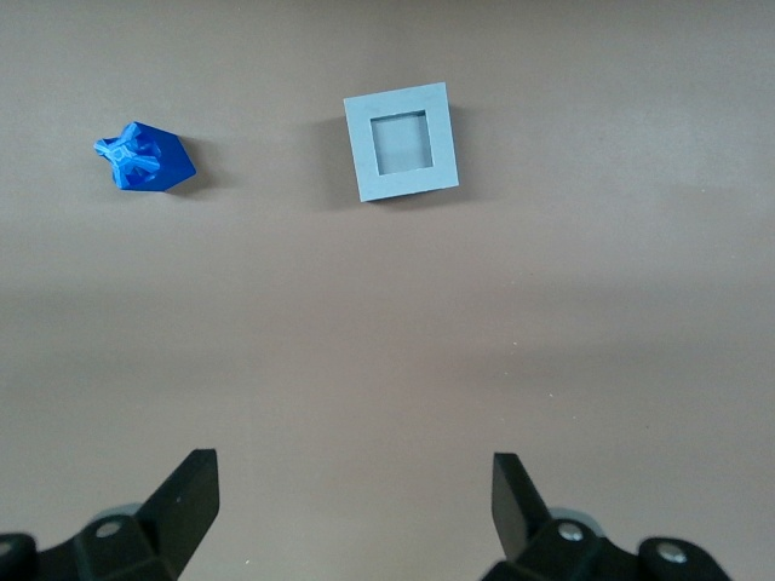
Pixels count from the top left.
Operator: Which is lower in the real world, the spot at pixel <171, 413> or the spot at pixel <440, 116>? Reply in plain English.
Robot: The spot at pixel <171, 413> is lower.
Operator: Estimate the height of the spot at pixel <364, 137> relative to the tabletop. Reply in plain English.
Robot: It's 7.8 cm up.
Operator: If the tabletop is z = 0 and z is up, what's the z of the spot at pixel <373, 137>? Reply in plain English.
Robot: Its height is 7.3 cm.
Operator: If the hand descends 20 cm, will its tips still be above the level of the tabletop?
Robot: yes
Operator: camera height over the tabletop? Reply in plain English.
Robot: The camera is at 50.7 cm.
